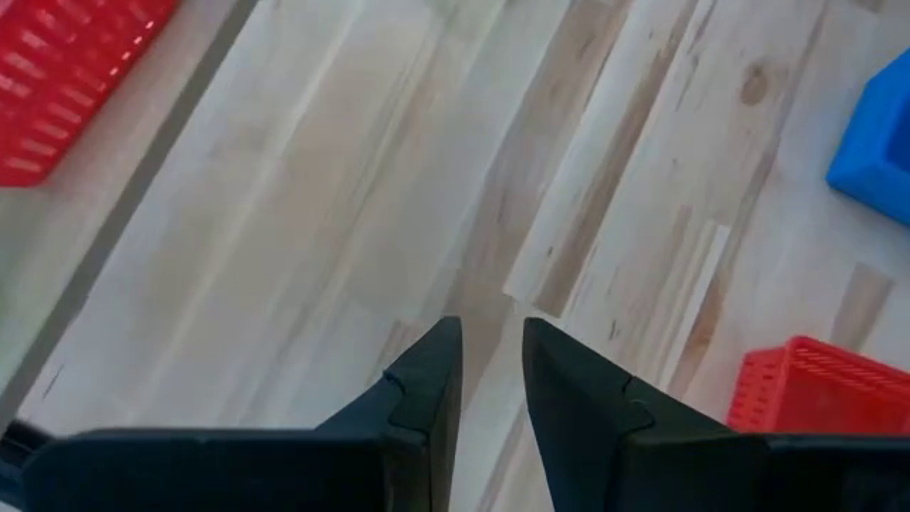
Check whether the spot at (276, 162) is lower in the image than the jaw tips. Nope
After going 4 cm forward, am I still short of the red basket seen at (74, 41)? Yep
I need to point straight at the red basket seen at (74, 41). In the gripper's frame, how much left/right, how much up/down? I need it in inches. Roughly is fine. left 5 / up 3
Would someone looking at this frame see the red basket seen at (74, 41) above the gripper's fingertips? Yep
